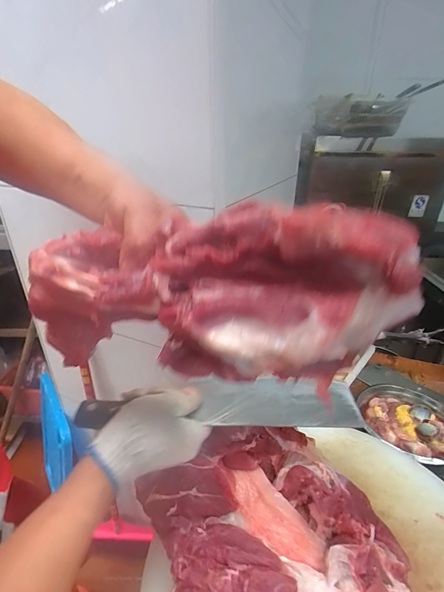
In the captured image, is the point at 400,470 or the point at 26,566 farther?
the point at 400,470

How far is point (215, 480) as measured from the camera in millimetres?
347

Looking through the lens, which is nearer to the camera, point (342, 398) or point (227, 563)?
point (227, 563)

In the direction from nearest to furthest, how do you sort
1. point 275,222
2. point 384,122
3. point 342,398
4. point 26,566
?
point 275,222
point 26,566
point 342,398
point 384,122

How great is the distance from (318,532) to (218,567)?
0.391 ft

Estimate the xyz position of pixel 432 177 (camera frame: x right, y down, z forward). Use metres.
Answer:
(0.778, -0.440, 1.140)

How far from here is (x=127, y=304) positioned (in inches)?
8.98

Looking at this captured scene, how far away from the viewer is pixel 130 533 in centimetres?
101.3

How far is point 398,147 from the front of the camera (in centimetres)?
102.6

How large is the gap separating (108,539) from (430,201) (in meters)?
1.599

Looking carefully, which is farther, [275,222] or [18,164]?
[18,164]

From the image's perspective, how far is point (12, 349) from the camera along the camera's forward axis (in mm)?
1486

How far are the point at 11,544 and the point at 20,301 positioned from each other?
4.017 ft

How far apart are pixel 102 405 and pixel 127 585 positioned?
3.489ft

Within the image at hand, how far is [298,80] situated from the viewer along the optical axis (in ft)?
2.548

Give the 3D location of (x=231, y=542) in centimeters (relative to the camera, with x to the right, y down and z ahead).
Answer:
(1.0, 25.6, 32.0)

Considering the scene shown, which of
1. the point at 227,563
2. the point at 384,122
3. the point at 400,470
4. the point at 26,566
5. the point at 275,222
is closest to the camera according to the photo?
the point at 275,222

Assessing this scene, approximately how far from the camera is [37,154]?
1.002 feet

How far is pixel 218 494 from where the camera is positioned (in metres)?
0.345

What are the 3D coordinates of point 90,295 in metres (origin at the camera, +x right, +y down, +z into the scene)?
(-0.098, 0.000, 0.230)

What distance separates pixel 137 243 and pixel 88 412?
22.0 cm

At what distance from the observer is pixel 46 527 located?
23.1 centimetres

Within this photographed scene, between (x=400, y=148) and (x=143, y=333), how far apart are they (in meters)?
1.021
